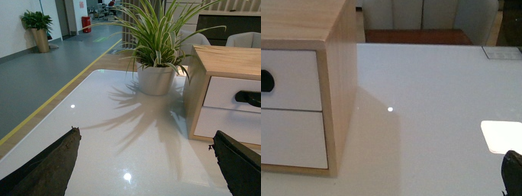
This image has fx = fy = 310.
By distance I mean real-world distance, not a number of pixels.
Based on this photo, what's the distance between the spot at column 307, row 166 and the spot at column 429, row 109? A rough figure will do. 272 mm
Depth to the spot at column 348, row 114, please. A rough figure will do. 512 mm
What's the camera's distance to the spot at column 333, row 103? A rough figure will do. 364 mm
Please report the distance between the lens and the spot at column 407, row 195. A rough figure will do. 428 mm
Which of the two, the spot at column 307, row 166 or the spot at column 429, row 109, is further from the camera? The spot at column 429, row 109
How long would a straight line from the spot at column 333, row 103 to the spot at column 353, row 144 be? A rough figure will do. 153 mm
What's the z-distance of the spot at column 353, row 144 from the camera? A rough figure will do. 500 mm
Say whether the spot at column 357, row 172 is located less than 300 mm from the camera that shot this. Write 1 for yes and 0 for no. 0
